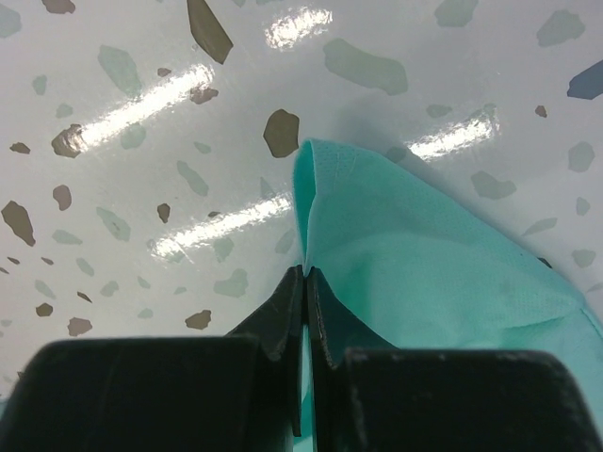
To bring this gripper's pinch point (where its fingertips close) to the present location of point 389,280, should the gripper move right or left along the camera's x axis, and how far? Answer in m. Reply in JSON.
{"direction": "right", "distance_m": 0.038}

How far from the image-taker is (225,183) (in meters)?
0.156

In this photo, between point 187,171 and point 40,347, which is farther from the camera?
point 40,347

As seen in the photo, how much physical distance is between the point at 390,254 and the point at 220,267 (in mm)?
81

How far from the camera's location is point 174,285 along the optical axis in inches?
7.47

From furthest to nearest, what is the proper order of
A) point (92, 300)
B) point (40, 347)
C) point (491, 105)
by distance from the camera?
point (40, 347) → point (92, 300) → point (491, 105)

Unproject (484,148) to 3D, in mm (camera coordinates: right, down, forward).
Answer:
(66, -31, 139)

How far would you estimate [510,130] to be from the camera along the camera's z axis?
0.134m

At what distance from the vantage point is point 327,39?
12.4 cm

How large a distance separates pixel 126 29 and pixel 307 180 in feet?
0.275

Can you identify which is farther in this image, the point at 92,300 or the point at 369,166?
the point at 92,300

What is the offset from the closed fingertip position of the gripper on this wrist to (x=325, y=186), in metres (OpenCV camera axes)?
(0.008, -0.036, -0.003)

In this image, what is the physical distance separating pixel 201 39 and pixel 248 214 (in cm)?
7.0

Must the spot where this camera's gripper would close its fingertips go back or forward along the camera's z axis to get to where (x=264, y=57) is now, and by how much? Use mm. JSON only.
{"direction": "back", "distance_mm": 20}

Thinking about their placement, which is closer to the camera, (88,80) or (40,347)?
(88,80)

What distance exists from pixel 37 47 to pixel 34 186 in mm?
62

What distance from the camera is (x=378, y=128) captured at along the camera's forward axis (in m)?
0.139

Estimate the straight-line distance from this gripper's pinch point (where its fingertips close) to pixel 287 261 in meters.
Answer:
0.027

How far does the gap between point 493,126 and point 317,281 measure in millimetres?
85

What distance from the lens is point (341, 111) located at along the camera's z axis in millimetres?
137

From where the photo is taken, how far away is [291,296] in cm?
10.9

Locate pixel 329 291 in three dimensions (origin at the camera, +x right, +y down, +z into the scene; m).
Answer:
(0.006, 0.018, 0.113)

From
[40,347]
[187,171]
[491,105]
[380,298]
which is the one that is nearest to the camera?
[491,105]

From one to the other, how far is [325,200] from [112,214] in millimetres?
100

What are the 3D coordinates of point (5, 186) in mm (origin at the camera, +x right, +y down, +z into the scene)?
(-139, -21, 168)

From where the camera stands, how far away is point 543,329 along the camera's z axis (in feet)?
0.583

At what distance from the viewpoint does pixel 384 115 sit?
0.136m
